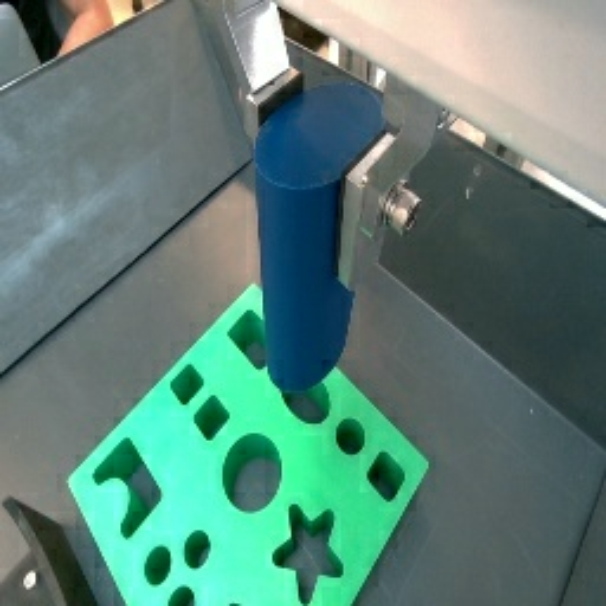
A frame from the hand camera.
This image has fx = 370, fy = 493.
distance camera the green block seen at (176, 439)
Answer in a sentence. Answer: The green block seen at (176, 439) appears at a camera distance of 34.2 cm.
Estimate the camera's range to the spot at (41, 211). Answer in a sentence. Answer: Looking through the camera, the spot at (41, 211) is about 45.3 cm away.
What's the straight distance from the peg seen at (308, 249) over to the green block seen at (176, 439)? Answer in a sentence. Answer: As the crow flies, the peg seen at (308, 249) to the green block seen at (176, 439) is 26.8 cm.
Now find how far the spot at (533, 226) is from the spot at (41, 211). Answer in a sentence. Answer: The straight-line distance between the spot at (41, 211) and the spot at (533, 226) is 54.7 cm.
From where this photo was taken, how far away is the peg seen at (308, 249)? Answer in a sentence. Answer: From where the picture was taken, the peg seen at (308, 249) is about 12.7 cm away.
